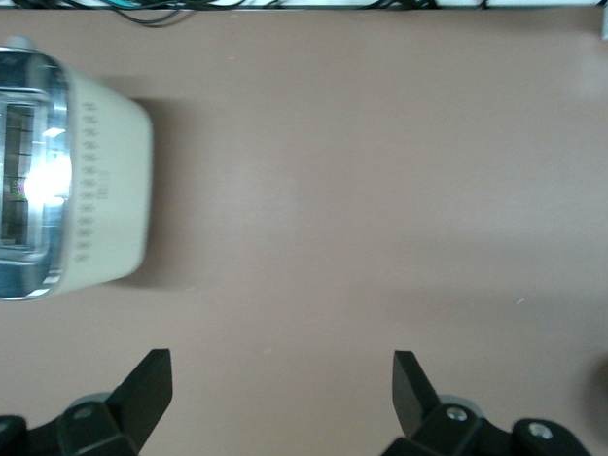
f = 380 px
Judge whether the toaster at (x=60, y=179) lies more than 0.17 m away from the camera.
A: Yes
B: No
Answer:
A
Depth of the spot at (x=271, y=66) from the viewer?
A: 1.436 m
B: 0.511 m
C: 0.305 m
D: 0.857 m
Answer:
B
distance from camera to the spot at (x=142, y=427)?
A: 0.067 m
B: 0.036 m
C: 0.125 m
Answer:
C
